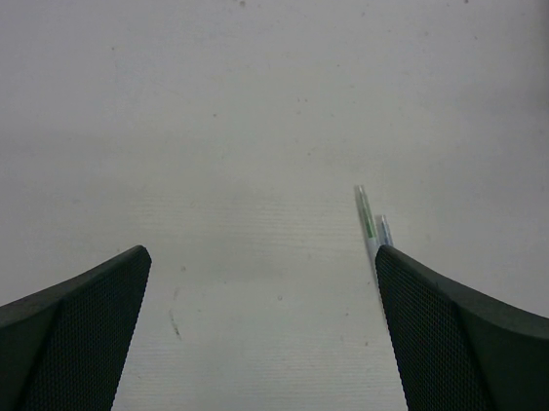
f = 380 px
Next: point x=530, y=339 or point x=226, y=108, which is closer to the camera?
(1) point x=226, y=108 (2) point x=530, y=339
(2) point x=530, y=339
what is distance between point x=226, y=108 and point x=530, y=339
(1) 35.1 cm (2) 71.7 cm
(1) 35.1 cm
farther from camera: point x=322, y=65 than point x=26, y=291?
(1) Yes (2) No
(1) Yes
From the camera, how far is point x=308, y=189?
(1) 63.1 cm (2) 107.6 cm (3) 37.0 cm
(3) 37.0 cm
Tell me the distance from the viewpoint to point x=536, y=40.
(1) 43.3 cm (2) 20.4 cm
(1) 43.3 cm
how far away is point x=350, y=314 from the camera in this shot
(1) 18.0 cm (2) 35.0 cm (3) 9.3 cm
(2) 35.0 cm
